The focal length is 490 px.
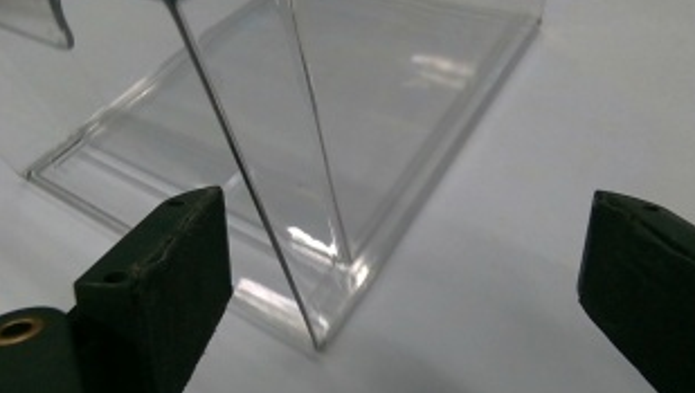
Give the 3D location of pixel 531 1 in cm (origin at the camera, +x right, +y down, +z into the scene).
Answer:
(8.2, -8.7, 21.4)

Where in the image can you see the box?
(259, 158)

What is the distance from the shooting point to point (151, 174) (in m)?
0.201

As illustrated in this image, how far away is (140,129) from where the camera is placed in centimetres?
21.9

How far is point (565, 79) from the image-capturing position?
0.209 metres

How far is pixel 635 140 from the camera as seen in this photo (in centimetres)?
18.2

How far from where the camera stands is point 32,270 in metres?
0.177

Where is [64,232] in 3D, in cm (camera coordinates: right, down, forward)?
(-10.6, 1.4, 18.6)

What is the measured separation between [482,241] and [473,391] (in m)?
0.050

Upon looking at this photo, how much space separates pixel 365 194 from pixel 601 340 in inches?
3.50

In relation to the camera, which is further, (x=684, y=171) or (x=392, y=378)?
(x=684, y=171)

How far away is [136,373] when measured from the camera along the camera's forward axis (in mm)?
67

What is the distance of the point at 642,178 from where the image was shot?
0.559 feet

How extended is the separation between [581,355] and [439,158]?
8.2cm

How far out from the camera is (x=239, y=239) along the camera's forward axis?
175mm

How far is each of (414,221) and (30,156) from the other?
158mm

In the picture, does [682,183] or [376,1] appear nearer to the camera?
[682,183]

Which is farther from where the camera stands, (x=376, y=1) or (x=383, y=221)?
(x=376, y=1)
